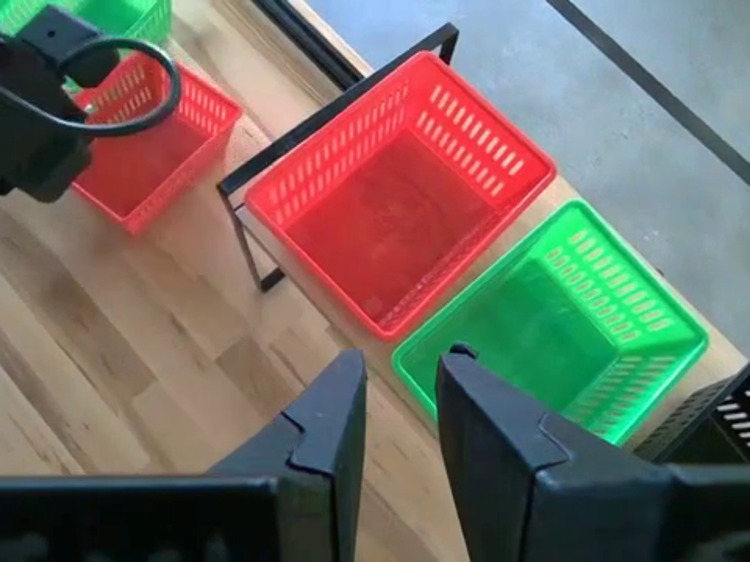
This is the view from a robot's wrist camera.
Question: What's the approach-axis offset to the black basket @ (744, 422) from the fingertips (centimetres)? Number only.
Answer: 16

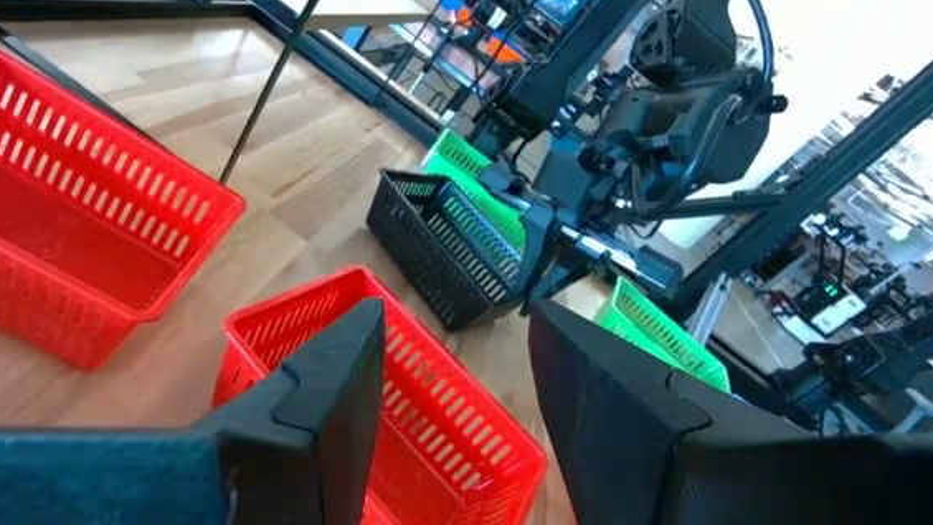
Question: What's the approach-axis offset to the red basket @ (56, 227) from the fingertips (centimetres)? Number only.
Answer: 17

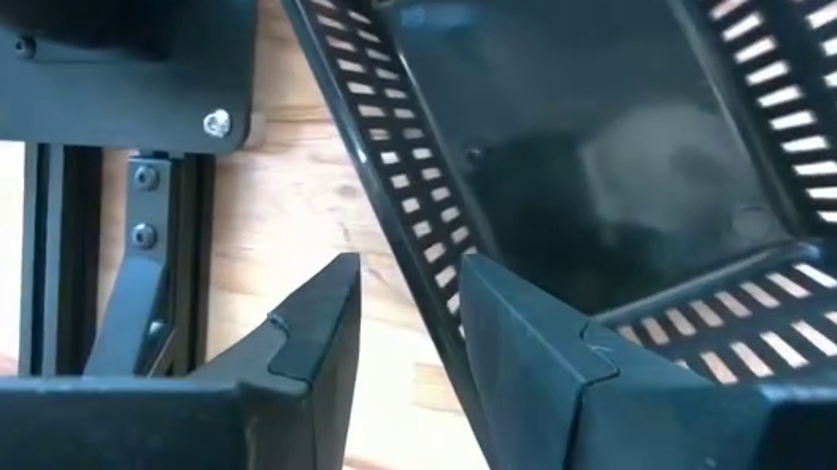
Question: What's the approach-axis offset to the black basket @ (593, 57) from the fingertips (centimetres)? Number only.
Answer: 7

